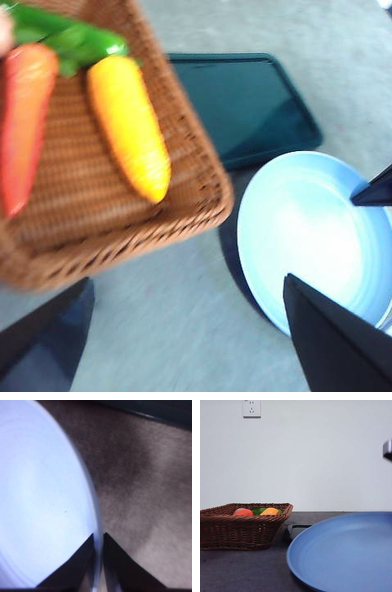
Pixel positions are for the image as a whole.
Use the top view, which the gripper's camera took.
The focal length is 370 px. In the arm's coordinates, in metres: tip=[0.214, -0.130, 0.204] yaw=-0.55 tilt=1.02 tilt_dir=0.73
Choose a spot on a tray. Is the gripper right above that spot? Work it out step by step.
Tray: at (245, 101)
Where the gripper would land: (79, 375)
Offset right in the image ~ 0.159 m
Offset up in the image ~ 0.339 m
Image right, in the arm's axes = (cos(yaw), sin(yaw)) = (cos(-0.55), sin(-0.55)) = (0.853, -0.523)
Image up, in the arm's axes = (-sin(yaw), cos(yaw)) = (0.523, 0.853)
Move = offset right * image right + offset up * image up = 0.159 * (0.853, -0.523) + 0.339 * (0.523, 0.853) = (0.313, 0.206) m
Goal = tip + move = (0.214, -0.130) + (0.313, 0.206) = (0.527, 0.076) m
Distance to move = sqrt(0.313**2 + 0.206**2) = 0.375 m
Lined up (within 0.02 m)? 0.375 >= 0.02, so no
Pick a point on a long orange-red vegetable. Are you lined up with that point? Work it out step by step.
Long orange-red vegetable: at (22, 122)
Where the gripper would land: (79, 375)
Offset right in the image ~ -0.081 m
Offset up in the image ~ 0.164 m
Image right, in the arm's axes = (cos(yaw), sin(yaw)) = (cos(-0.55), sin(-0.55)) = (0.853, -0.523)
Image up, in the arm's axes = (-sin(yaw), cos(yaw)) = (0.523, 0.853)
Move = offset right * image right + offset up * image up = -0.081 * (0.853, -0.523) + 0.164 * (0.523, 0.853) = (0.017, 0.182) m
Goal = tip + move = (0.214, -0.130) + (0.017, 0.182) = (0.231, 0.052) m
Distance to move = sqrt(0.017**2 + 0.182**2) = 0.183 m
Lined up (within 0.02 m)? 0.183 >= 0.02, so no
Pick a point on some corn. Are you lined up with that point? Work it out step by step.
Corn: at (130, 127)
Where the gripper would land: (79, 375)
Offset right in the image ~ 0.000 m
Offset up in the image ~ 0.184 m
Image right, in the arm's axes = (cos(yaw), sin(yaw)) = (cos(-0.55), sin(-0.55)) = (0.853, -0.523)
Image up, in the arm's axes = (-sin(yaw), cos(yaw)) = (0.523, 0.853)
Move = offset right * image right + offset up * image up = 0.000 * (0.853, -0.523) + 0.184 * (0.523, 0.853) = (0.096, 0.157) m
Goal = tip + move = (0.214, -0.130) + (0.096, 0.157) = (0.310, 0.027) m
Distance to move = sqrt(0.096**2 + 0.157**2) = 0.184 m
Lined up (within 0.02 m)? 0.184 >= 0.02, so no
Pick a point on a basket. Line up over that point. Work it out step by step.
Basket: at (200, 175)
Where the gripper would land: (79, 375)
Offset right in the image ~ 0.069 m
Offset up in the image ~ 0.159 m
Image right, in the arm's axes = (cos(yaw), sin(yaw)) = (cos(-0.55), sin(-0.55)) = (0.853, -0.523)
Image up, in the arm's axes = (-sin(yaw), cos(yaw)) = (0.523, 0.853)
Move = offset right * image right + offset up * image up = 0.069 * (0.853, -0.523) + 0.159 * (0.523, 0.853) = (0.142, 0.100) m
Goal = tip + move = (0.214, -0.130) + (0.142, 0.100) = (0.356, -0.030) m
Distance to move = sqrt(0.142**2 + 0.100**2) = 0.174 m
Lined up before moving (within 0.02 m)? 0.174 >= 0.02, so no
